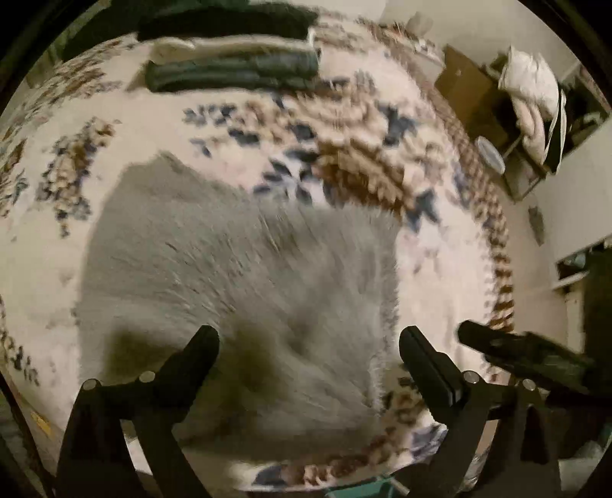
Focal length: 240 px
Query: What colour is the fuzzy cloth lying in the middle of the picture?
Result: Grey
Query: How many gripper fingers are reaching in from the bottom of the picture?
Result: There are two gripper fingers.
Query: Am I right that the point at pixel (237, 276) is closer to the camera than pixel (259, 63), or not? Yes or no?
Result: Yes.
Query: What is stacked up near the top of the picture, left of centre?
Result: Folded clothes or fabric
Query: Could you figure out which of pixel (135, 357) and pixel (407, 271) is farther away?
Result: Pixel (407, 271).
